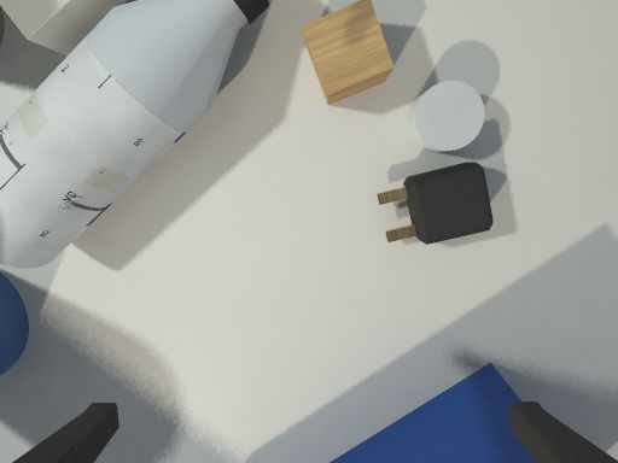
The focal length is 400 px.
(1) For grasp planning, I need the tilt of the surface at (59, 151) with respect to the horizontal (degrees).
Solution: Roughly 15°.
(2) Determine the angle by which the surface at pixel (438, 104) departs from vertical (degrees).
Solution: Roughly 90°.
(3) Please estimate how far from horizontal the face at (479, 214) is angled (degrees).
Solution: Roughly 0°.
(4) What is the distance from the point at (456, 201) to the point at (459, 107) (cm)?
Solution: Roughly 4.8 cm.
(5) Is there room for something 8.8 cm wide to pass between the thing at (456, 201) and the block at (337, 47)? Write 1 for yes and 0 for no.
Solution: 0
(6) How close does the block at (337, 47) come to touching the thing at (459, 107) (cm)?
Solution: Roughly 2.0 cm.
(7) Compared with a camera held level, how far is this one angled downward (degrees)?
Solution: Roughly 80°.
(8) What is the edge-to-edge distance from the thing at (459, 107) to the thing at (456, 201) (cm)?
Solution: Roughly 0.9 cm.
